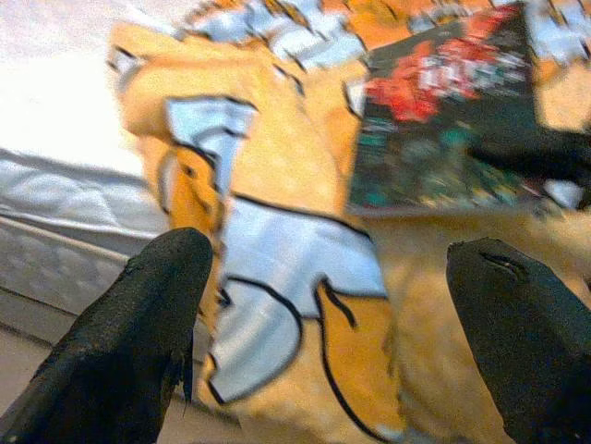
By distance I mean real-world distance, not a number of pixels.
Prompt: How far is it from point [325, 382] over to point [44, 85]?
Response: around 57.5 centimetres

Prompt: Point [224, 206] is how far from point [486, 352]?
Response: around 27.1 centimetres

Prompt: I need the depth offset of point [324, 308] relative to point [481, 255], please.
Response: around 22.8 centimetres

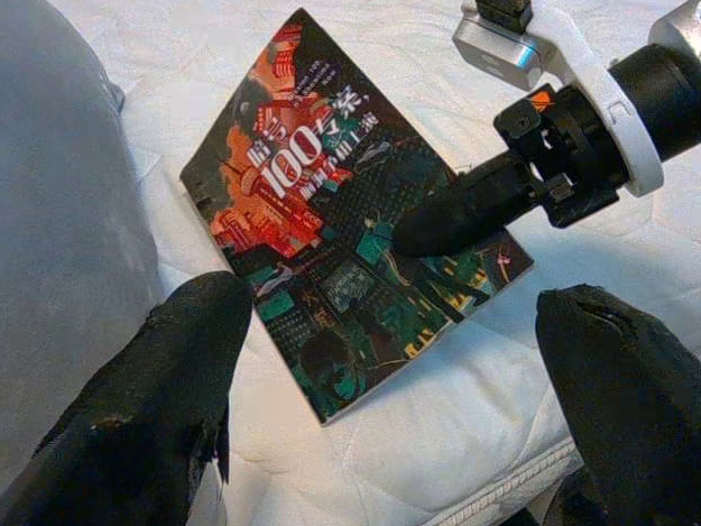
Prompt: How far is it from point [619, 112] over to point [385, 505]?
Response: around 22.6 centimetres

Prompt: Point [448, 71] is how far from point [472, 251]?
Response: around 29.6 centimetres

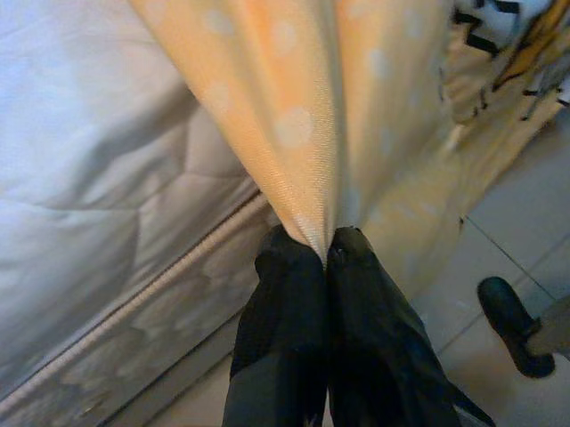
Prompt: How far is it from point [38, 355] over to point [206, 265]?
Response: around 13.1 centimetres

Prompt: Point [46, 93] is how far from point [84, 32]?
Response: around 4.4 centimetres

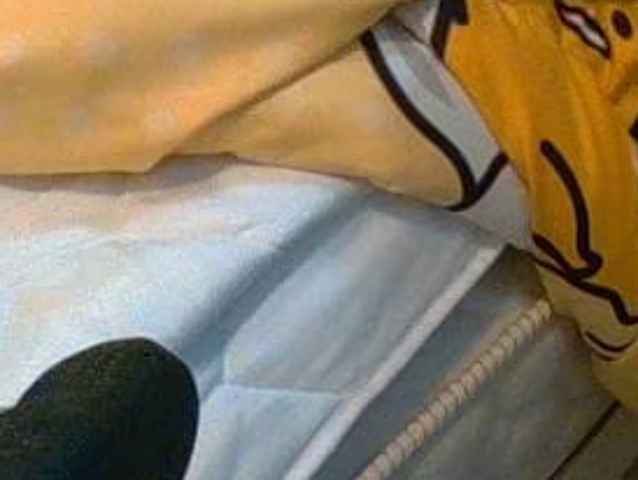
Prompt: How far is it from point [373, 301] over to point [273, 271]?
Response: around 4.3 centimetres

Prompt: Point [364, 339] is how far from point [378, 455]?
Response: around 5.6 centimetres

